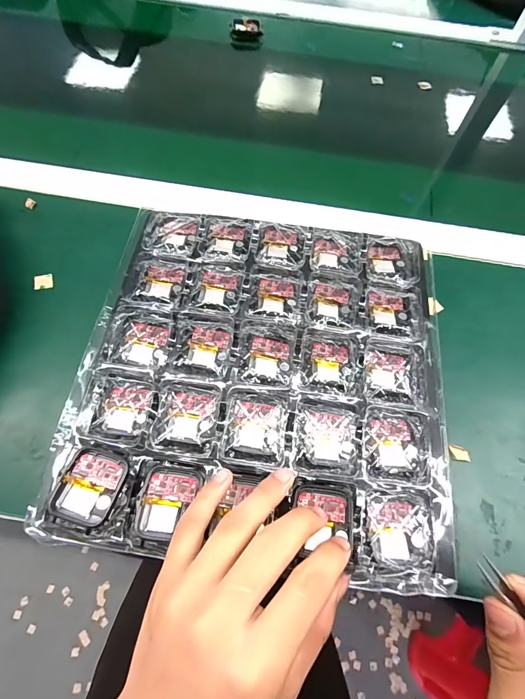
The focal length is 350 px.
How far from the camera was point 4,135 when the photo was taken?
915 millimetres

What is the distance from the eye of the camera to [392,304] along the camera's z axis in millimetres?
307

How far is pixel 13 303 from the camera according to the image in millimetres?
304

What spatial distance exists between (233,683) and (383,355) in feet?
0.70

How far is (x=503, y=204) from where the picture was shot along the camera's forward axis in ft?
2.79

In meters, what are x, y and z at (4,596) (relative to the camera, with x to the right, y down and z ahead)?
(-0.587, 0.563, 0.798)

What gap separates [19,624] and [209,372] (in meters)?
0.93

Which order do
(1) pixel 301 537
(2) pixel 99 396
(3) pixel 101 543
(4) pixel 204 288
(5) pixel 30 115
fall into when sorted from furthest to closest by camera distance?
1. (5) pixel 30 115
2. (4) pixel 204 288
3. (2) pixel 99 396
4. (3) pixel 101 543
5. (1) pixel 301 537

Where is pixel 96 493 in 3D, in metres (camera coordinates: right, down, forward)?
(-0.105, 0.092, 0.222)

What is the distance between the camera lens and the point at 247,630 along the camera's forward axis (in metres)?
0.15

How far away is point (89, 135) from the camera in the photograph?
1.17 metres

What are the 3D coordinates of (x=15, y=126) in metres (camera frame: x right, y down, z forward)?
(-0.673, -0.607, 0.954)

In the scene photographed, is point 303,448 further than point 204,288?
No

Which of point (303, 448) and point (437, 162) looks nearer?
point (303, 448)

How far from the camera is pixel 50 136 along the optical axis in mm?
1044

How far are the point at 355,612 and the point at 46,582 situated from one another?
0.72 metres

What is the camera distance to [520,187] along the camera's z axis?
0.82 metres

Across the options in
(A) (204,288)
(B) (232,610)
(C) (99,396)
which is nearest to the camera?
(B) (232,610)

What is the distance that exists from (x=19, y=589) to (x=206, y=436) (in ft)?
2.94

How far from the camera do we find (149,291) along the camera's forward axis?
0.975ft

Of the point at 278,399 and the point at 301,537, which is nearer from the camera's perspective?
the point at 301,537

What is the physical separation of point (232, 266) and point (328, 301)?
0.293 ft

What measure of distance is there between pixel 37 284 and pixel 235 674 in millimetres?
331
